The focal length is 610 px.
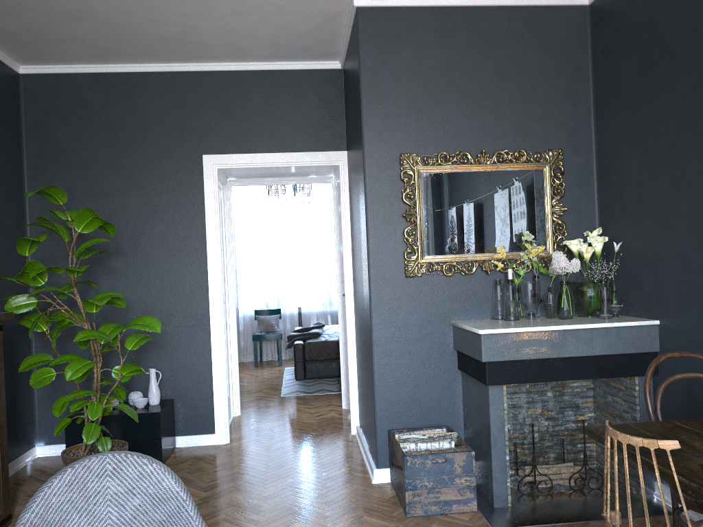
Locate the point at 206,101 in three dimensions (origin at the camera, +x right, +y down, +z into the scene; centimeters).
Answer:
(-114, -135, 481)

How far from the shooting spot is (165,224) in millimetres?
4779

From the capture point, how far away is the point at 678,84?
9.98 feet

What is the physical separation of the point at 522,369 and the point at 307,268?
635cm

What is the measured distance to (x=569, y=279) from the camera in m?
3.70

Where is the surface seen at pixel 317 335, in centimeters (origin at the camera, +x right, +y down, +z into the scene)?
(-39, 70, 691)

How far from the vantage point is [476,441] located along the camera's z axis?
11.6 ft

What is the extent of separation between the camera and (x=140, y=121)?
4.76 m

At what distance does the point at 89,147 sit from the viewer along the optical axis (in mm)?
4731

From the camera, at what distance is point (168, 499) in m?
1.73

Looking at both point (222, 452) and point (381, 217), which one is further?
point (222, 452)

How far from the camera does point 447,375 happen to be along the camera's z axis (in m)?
3.82

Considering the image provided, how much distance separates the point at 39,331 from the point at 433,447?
8.34ft

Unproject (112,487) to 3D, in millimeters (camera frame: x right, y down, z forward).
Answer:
(-684, 613, 1741)

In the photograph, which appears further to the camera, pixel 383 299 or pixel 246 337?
pixel 246 337

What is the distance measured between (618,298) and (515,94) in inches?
55.8

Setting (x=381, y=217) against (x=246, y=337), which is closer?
(x=381, y=217)

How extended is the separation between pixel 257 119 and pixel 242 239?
15.1 feet

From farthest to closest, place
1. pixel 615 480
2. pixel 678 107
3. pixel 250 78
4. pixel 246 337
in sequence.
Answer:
pixel 246 337, pixel 250 78, pixel 678 107, pixel 615 480

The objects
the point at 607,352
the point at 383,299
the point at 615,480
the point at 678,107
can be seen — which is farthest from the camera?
the point at 383,299

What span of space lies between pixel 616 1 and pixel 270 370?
6.26 metres

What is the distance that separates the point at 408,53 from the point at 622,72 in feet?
4.14

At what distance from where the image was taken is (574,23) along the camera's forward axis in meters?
3.89
